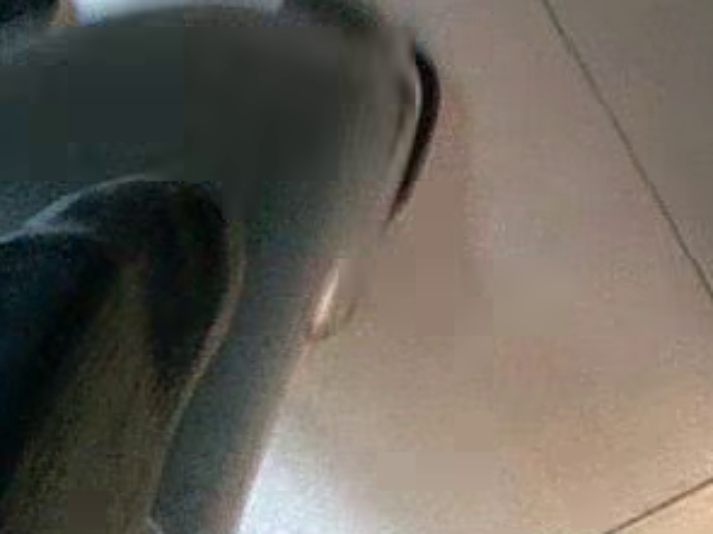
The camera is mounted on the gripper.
| closer: pixel (709, 448) or pixel (634, 8) | pixel (634, 8) |
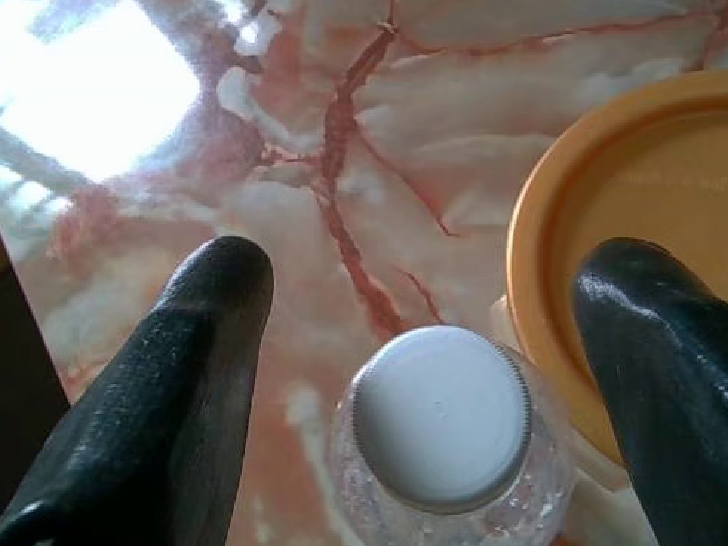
| closer: pixel (108, 114) or pixel (448, 386) | pixel (448, 386) |
